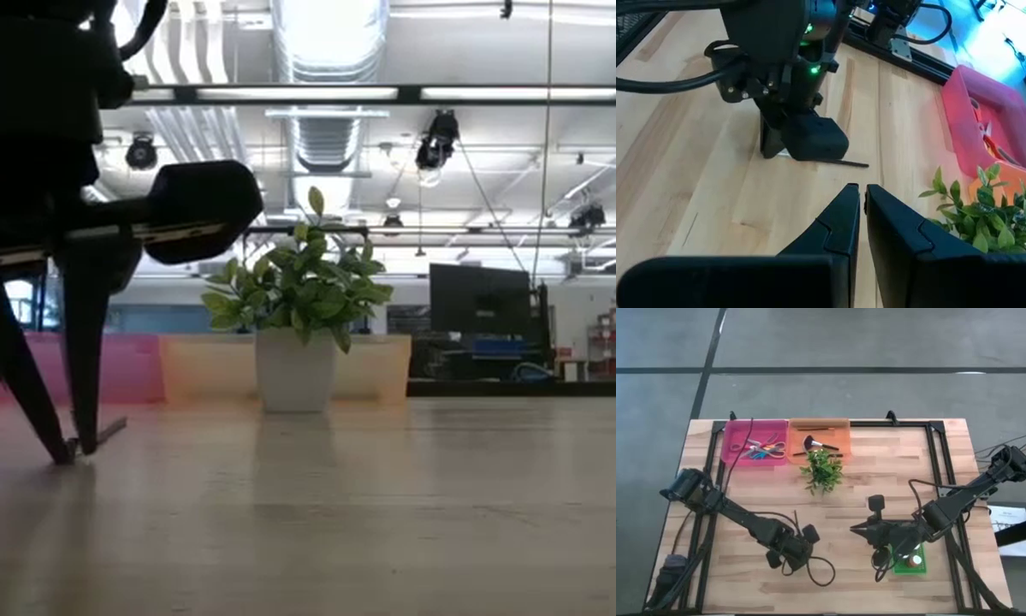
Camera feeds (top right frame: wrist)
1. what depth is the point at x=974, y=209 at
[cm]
approximately 29.1 cm
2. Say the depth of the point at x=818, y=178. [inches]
approximately 14.8 in
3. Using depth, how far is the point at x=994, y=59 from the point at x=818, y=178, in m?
approximately 3.817 m
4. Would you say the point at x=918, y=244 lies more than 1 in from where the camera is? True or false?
true
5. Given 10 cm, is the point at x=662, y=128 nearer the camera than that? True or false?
false
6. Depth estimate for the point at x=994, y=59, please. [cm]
approximately 328.3 cm
